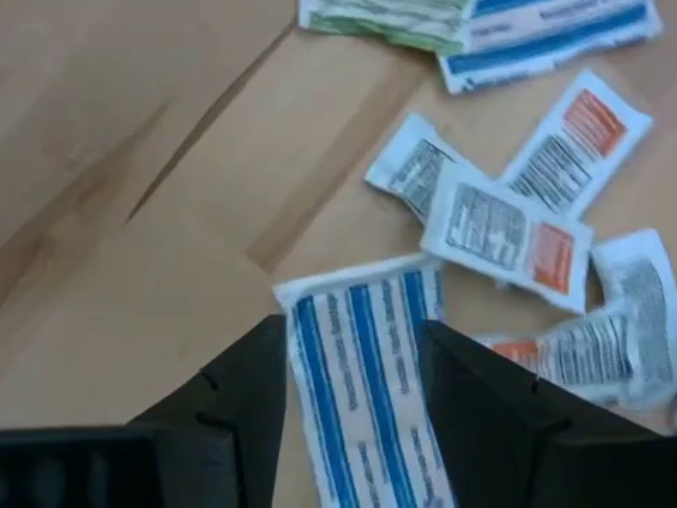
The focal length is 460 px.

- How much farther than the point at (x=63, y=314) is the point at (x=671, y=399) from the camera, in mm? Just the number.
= 38
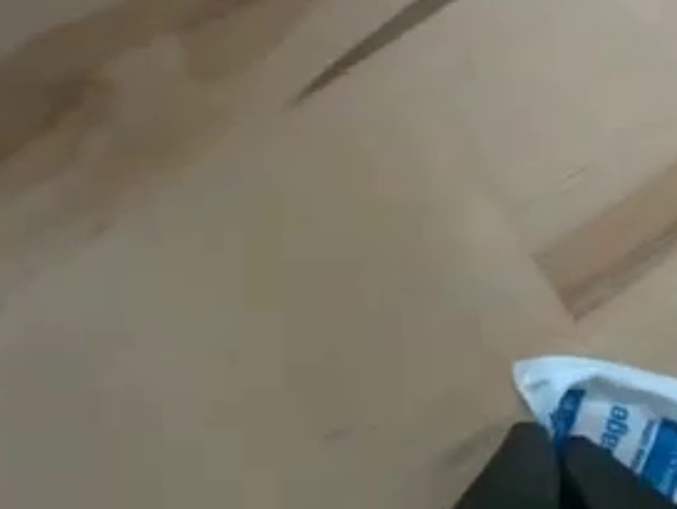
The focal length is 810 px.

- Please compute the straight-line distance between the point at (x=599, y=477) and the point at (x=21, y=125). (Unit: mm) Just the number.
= 82
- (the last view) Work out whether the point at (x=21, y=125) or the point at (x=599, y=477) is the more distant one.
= point at (x=21, y=125)
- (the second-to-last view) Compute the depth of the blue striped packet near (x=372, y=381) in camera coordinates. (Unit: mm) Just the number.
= 144
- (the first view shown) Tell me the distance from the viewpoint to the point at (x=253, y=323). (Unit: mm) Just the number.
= 140
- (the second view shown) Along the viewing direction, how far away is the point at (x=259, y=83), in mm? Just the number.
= 106
